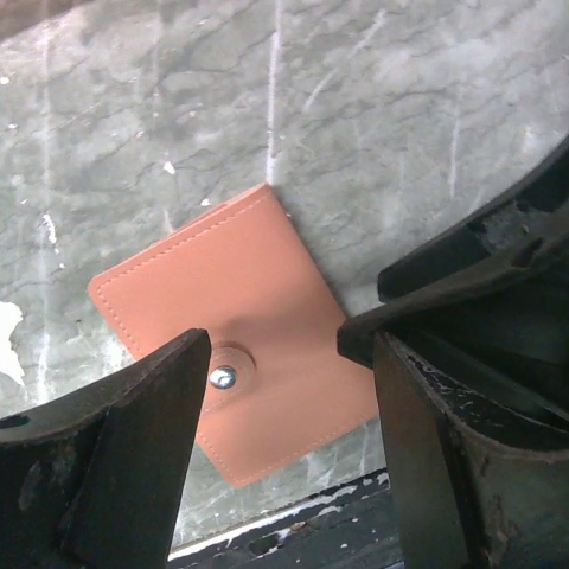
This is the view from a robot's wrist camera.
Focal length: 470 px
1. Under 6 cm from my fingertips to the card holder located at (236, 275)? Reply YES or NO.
YES
